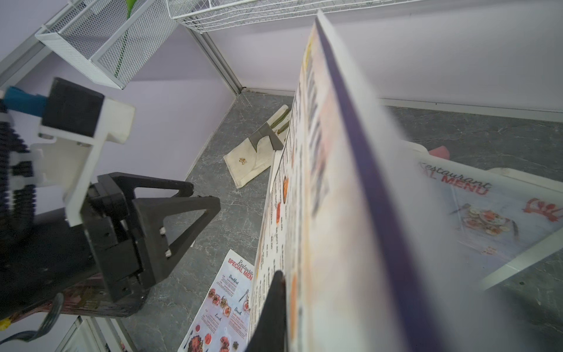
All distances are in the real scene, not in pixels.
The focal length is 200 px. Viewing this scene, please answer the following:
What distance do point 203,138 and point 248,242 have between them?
40.1 centimetres

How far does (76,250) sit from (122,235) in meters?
0.024

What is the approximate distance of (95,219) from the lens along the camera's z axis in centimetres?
13.3

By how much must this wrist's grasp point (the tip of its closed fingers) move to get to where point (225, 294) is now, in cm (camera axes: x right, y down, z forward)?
(-12.0, 19.0, 31.6)

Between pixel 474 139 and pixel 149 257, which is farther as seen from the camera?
pixel 474 139

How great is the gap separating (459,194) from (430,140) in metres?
0.254

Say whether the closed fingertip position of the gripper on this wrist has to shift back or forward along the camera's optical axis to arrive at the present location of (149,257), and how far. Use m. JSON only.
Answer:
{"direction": "forward", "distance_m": 0.050}

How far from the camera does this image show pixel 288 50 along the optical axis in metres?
0.497

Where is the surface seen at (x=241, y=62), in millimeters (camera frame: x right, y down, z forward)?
(-131, -321, 626)

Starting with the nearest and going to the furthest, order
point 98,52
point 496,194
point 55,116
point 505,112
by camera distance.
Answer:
point 55,116
point 496,194
point 98,52
point 505,112

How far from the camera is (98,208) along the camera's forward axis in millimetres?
147

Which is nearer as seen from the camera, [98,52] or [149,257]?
[149,257]

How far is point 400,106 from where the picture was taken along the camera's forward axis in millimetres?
451

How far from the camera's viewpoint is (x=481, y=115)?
380 millimetres

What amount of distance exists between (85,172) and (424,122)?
52.3 centimetres

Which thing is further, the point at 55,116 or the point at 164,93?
the point at 164,93

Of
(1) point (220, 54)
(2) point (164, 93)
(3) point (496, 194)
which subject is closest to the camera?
(3) point (496, 194)

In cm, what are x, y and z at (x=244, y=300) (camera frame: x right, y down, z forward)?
(-7.6, 23.9, 39.0)

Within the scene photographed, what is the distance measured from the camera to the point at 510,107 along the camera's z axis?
0.350 metres

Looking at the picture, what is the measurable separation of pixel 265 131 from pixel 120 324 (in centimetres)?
58.0

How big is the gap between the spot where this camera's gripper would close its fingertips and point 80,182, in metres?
0.144

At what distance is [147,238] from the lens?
142 millimetres

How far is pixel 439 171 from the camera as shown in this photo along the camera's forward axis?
0.185 m

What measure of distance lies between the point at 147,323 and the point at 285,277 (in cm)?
55.8

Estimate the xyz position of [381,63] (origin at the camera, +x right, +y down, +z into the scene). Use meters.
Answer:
(0.203, -0.206, 0.405)

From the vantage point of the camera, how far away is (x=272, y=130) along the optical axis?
1.843ft

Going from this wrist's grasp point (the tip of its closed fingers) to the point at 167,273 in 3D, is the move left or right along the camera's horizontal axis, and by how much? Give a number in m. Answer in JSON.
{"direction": "left", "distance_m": 0.093}
